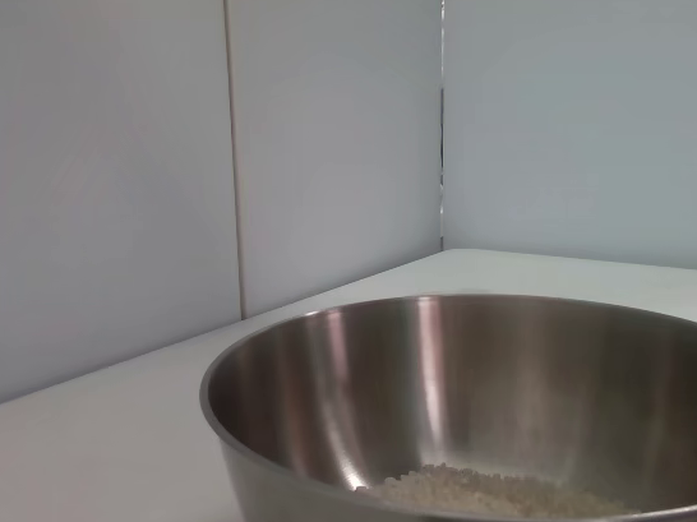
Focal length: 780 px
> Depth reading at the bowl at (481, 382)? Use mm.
393
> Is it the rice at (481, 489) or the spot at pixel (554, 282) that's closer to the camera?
rice at (481, 489)
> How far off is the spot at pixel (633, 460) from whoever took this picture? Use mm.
348
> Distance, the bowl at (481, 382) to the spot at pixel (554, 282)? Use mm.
439
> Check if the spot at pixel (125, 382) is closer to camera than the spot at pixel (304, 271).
yes
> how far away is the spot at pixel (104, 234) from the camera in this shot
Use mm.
571
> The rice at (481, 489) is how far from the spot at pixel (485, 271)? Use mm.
513
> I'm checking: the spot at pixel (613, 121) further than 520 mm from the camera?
yes
